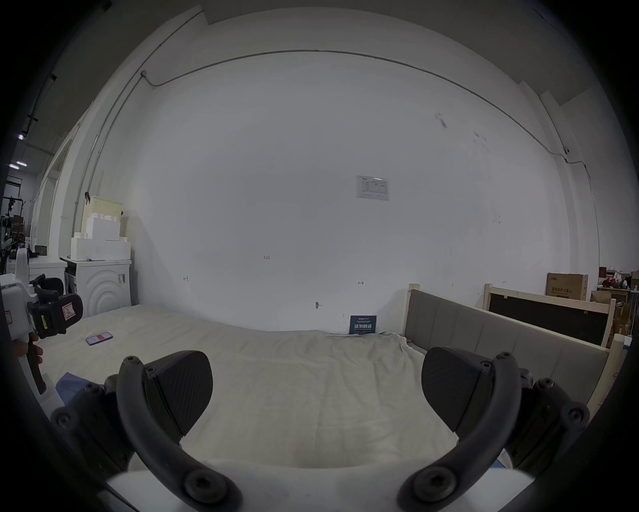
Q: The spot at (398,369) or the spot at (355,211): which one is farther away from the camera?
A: The spot at (355,211).
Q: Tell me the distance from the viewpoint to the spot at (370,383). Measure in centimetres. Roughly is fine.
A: 59cm.
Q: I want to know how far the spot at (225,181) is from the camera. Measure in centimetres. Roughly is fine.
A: 118cm.
